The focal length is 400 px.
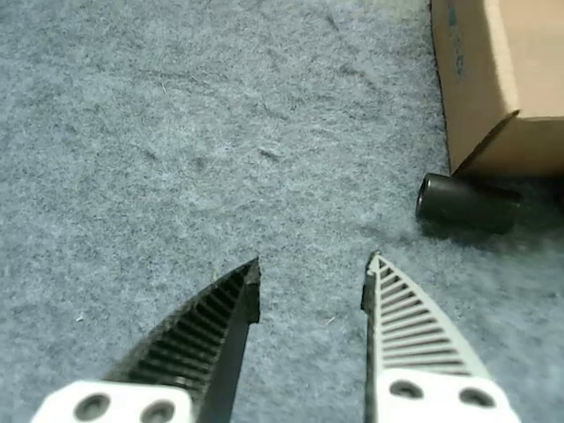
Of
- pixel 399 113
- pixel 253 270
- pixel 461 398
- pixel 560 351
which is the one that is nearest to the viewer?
pixel 461 398

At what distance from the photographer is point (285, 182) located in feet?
0.582

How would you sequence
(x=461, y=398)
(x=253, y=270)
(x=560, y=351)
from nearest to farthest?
(x=461, y=398) < (x=253, y=270) < (x=560, y=351)

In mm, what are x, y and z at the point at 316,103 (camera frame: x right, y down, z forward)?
(17, -51, 188)

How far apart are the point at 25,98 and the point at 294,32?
143 millimetres

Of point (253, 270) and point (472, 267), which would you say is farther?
point (472, 267)

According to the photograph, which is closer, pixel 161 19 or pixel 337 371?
pixel 337 371

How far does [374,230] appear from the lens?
0.547 feet

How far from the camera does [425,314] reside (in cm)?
10.0

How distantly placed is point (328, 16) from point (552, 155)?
123 millimetres

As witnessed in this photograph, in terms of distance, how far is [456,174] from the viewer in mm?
164

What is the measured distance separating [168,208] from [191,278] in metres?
0.034

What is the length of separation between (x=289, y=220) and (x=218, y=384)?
9.2cm

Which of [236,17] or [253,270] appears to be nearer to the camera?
[253,270]

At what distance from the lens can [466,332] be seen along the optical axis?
0.152m

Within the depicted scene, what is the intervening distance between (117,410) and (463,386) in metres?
0.065

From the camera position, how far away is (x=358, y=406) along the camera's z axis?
148 millimetres

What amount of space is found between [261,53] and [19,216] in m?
0.139

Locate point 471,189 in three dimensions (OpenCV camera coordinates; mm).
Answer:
(73, -8, 153)

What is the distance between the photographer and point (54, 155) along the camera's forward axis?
0.638 feet

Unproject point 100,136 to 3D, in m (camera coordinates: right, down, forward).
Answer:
(-0.088, -0.037, 0.195)

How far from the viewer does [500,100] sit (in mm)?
125

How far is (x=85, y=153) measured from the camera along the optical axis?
19.3 centimetres
